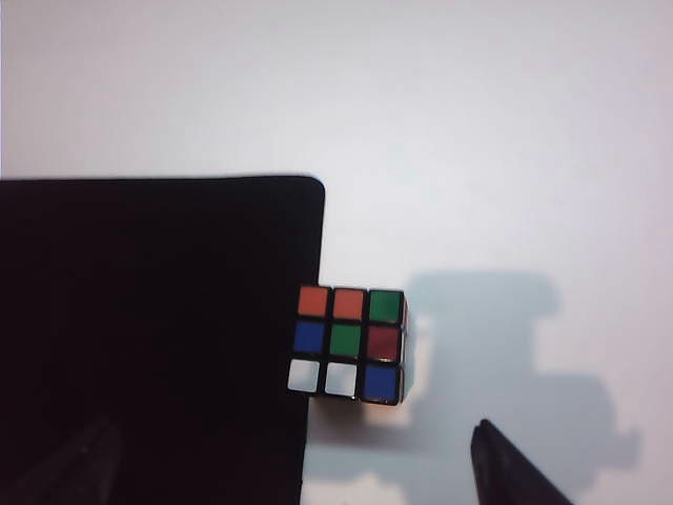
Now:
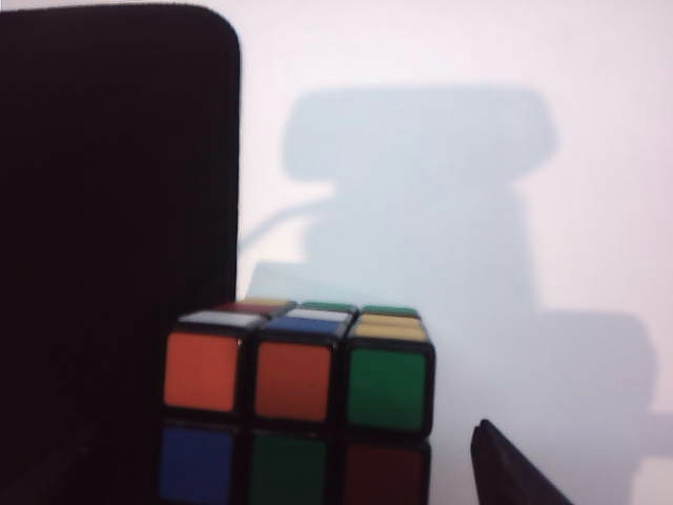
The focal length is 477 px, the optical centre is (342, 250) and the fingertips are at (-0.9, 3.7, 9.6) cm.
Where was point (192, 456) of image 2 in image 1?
[308, 333]
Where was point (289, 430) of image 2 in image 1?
[346, 322]
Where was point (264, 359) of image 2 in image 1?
[337, 296]
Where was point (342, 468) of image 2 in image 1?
[366, 337]
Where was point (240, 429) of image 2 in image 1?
[327, 323]
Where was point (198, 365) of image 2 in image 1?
[312, 298]
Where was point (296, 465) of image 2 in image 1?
[348, 336]
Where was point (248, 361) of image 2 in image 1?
[331, 296]
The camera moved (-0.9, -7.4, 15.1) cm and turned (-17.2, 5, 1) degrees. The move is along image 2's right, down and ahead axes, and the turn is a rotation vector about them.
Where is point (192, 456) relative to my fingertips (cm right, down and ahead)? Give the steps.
Same point in image 1: (308, 333)
Lens distortion: small
Corrected for the turn = (308, 333) rotated by (17.2, -5, -1) degrees = (266, 190)
Parallax in y = 190 - 456 = -266 px
Pixels from centre = 190 - 250 = -60 px
Depth = (focal length · move down - pixels from centre · move ahead) / parallax = (477 · (-7.4) - (-60) · 15.1) / (-266) = (-3529.8 - (-906)) / (-266) = -2623.8 / (-266) = 9.9 cm
Right of the camera = (x - centre x) · depth / focal length = (192 - 342) · 9.9 / 477 = -3.1 cm
Down from the camera = (y - centre y) · depth / focal length = (456 - 250) · 9.9 / 477 = 4.3 cm
From the fingertips = (right, down, depth) - fingertips = (-3.1, 4.3, 9.9) - (-0.9, 3.7, 9.6) = (-2.2, 0.6, 0.3) cm
Between the fingers? maybe
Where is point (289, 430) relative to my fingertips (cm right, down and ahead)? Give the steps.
Same point in image 1: (346, 322)
Lens distortion: small
Corrected for the turn = (346, 322) rotated by (17.2, -5, -1) degrees = (304, 178)
Parallax in y = 178 - 430 = -252 px
Pixels from centre = 178 - 250 = -72 px
Depth = (focal length · move down - pixels from centre · move ahead) / parallax = (477 · (-7.4) - (-72) · 15.1) / (-252) = (-3529.8 - (-1087.2)) / (-252) = -2442.6 / (-252) = 9.7 cm
Right of the camera = (x - centre x) · depth / focal length = (289 - 342) · 9.7 / 477 = -1.1 cm
Down from the camera = (y - centre y) · depth / focal length = (430 - 250) · 9.7 / 477 = 3.7 cm
From the fingertips = (right, down, depth) - fingertips = (-1.1, 3.7, 9.7) - (-0.9, 3.7, 9.6) = (-0.2, 0.0, 0.1) cm
Between the fingers? yes
